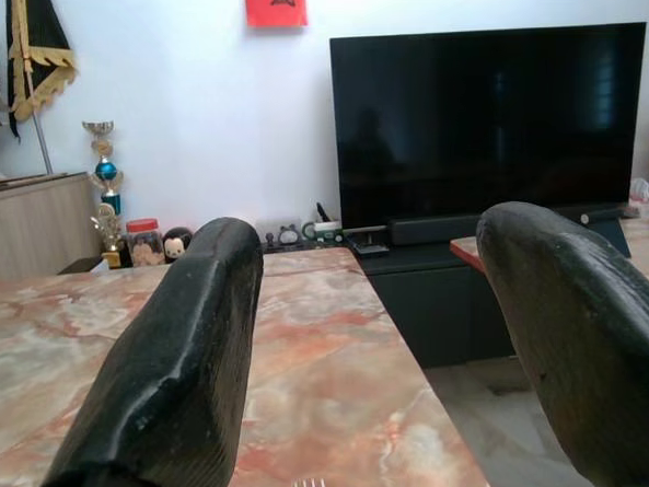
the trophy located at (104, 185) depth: 152.3 cm
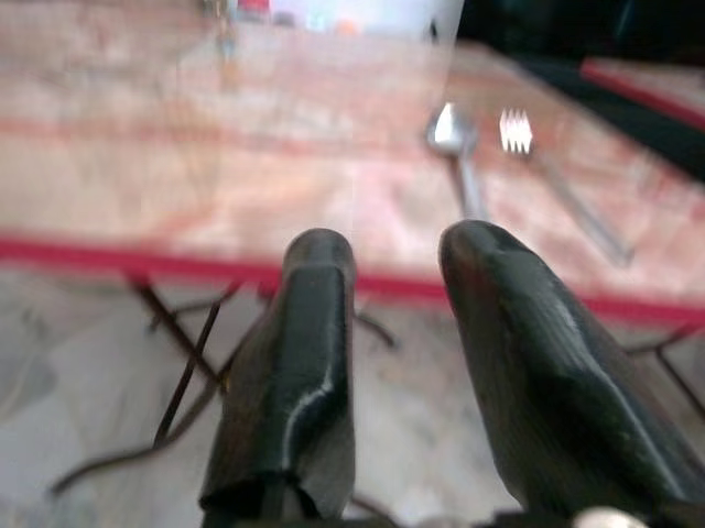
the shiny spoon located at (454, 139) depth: 33.2 cm
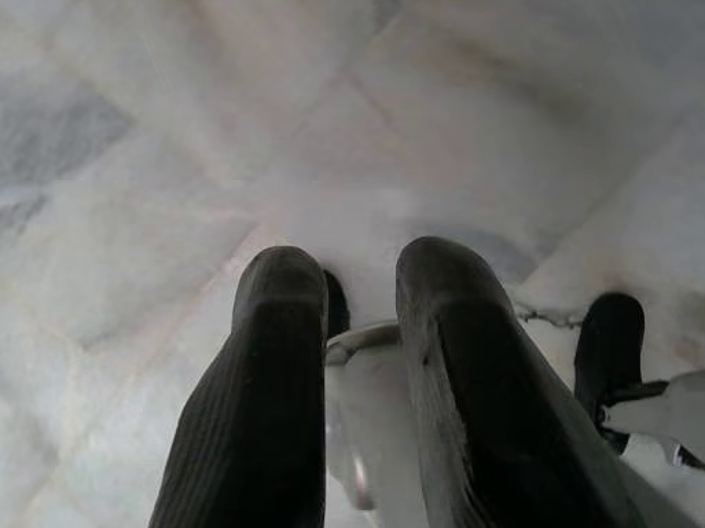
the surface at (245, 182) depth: 63.3 cm
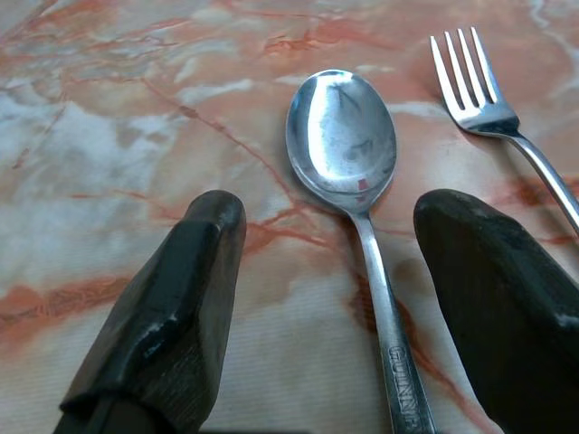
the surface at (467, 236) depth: 7.4 cm
